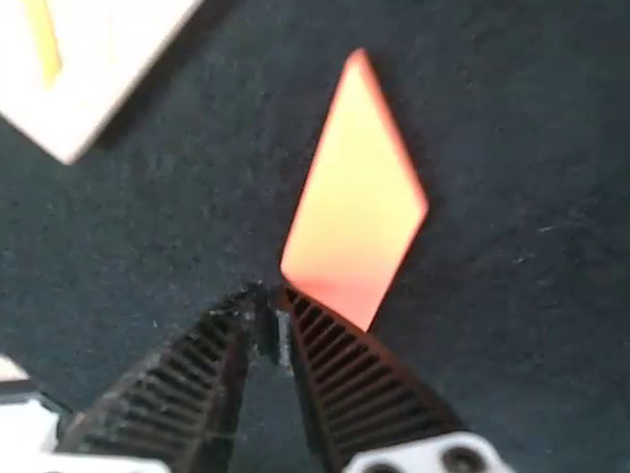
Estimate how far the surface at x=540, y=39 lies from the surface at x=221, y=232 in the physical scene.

Just about 3.1 inches.

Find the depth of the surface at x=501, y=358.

The camera is 5.5 inches from the surface at x=501, y=358.

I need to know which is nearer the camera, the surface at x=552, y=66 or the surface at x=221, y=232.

Going with the surface at x=552, y=66.

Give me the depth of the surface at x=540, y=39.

3.9 inches from the camera.

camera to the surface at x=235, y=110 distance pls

Roughly 4.3 inches.

